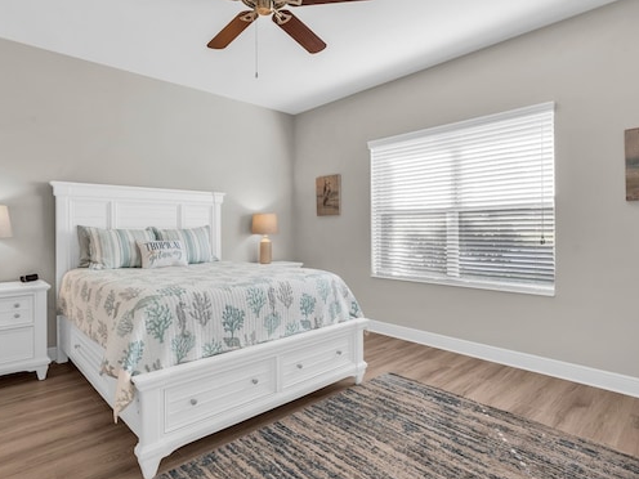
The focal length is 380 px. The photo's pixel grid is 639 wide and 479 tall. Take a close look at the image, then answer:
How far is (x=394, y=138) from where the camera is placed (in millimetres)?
3903

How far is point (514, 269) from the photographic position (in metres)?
3.14

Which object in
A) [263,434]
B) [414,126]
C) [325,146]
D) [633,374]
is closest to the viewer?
[263,434]

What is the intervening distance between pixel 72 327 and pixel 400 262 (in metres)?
3.00

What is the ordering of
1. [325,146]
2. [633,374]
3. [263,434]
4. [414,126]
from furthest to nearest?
[325,146]
[414,126]
[633,374]
[263,434]

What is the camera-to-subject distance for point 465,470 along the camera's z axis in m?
1.83

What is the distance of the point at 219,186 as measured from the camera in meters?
4.43

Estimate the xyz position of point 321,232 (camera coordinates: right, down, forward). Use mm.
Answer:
(24, -93, 4805)

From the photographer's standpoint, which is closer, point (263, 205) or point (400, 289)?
point (400, 289)

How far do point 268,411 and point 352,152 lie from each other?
297cm

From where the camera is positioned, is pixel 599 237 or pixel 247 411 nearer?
pixel 247 411

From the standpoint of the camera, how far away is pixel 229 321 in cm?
210

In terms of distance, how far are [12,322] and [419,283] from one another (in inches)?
134

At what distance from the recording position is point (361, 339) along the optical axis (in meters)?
2.80

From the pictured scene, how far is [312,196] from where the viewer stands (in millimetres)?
4892

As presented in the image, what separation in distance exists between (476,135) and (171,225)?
3.06m

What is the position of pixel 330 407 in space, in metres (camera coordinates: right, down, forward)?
(0.07, 1.07, 2.44)

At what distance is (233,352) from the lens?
2.08 meters

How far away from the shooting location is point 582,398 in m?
2.58

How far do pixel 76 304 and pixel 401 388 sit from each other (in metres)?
2.41

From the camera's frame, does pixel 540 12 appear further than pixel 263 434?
Yes

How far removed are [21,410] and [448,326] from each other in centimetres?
332

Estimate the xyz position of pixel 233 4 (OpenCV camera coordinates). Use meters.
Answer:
(-0.59, -1.63, 2.60)
